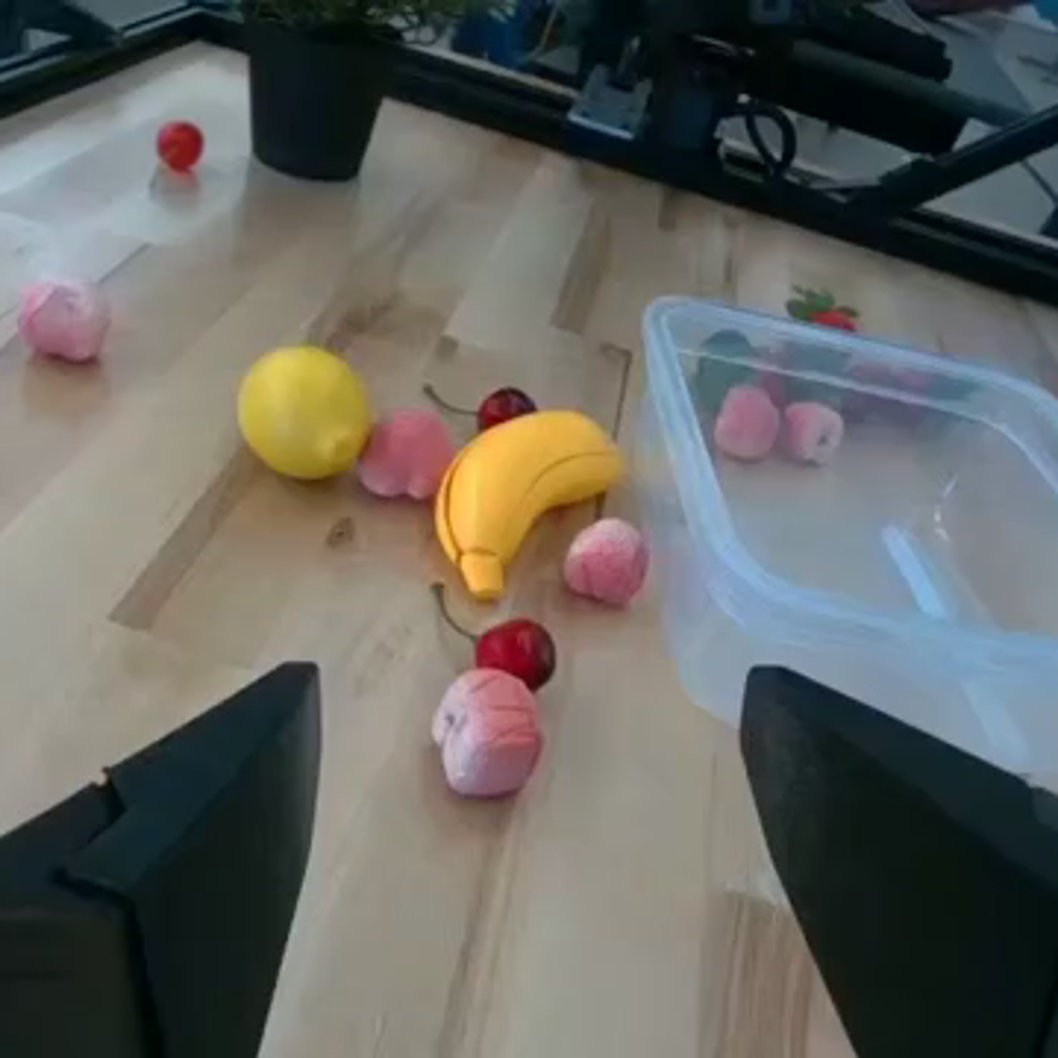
Operator: If you stood facing the lens, would the round yellow lemon be on your right compared to the banana?
Robot: Yes
Operator: In the camera's image, would moving the banana straight to the left head it toward the round yellow lemon?
Robot: Yes
